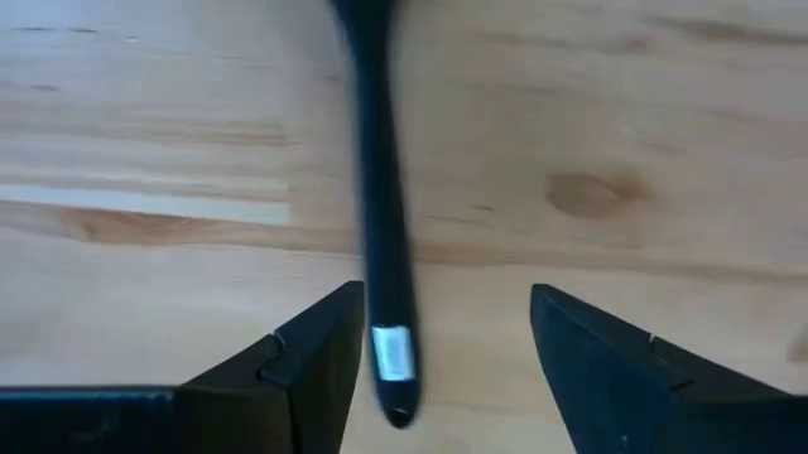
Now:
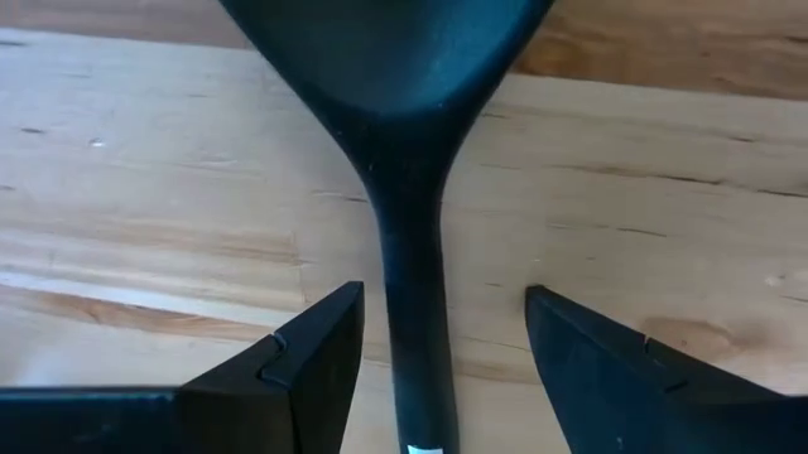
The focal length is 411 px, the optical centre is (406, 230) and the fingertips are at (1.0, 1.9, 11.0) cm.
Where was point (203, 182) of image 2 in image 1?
[213, 75]
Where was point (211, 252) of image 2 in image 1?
[213, 142]
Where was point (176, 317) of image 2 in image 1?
[173, 221]
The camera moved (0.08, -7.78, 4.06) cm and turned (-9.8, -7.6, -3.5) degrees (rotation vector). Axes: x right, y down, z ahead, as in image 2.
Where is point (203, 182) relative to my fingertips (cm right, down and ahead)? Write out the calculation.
Match in image 1: (213, 75)
Lens distortion: small
Corrected for the turn = (213, 75) rotated by (9.8, 7.6, 3.5) degrees = (275, -11)
Parallax in y = -11 − 182 = -193 px
Pixels from centre = -11 − 230 = -241 px
Depth = (focal length × move down − pixels from centre × move ahead) / parallax = (411 × (-7.78) − (-241) × 4.06) / (-193) = (-3197.58 − (-978.46)) / (-193) = -2219.12 / (-193) = 11.5 cm
Right of the camera = (x − centre x) × depth / focal length = (203 − 406) × 11.5 / 411 = -5.7 cm
Down from the camera = (y − centre y) × depth / focal length = (182 − 230) × 11.5 / 411 = -1.3 cm
From the fingertips = (right, down, depth) − fingertips = (-5.7, -1.3, 11.5) − (1.0, 1.9, 11.0) = (-6.7, -3.2, 0.5) cm
Between the fingers? no
